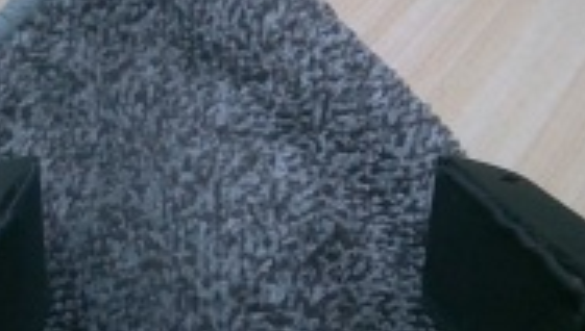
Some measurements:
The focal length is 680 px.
How far back from the lens is the grey looped-pile cloth at pixel (x=211, y=195)?
[A] 9.9 centimetres [B] 5.3 centimetres [C] 18.5 centimetres
=> A
How far does the camera sit from pixel (x=264, y=76)?
[A] 45.2 centimetres [B] 12.6 centimetres [C] 29.5 centimetres [D] 19.3 centimetres
=> B
Depth reading at pixel (x=383, y=167)?
[A] 7.4 centimetres [B] 11.0 centimetres [C] 16.3 centimetres [D] 5.0 centimetres
=> B
How big is the depth gap between pixel (x=120, y=54) and pixel (x=98, y=304)?
[A] 5.4 centimetres [B] 2.9 centimetres
=> B
How far does the camera sit from pixel (x=54, y=64)?
[A] 11.9 centimetres [B] 6.8 centimetres [C] 3.9 centimetres [D] 20.7 centimetres
=> A
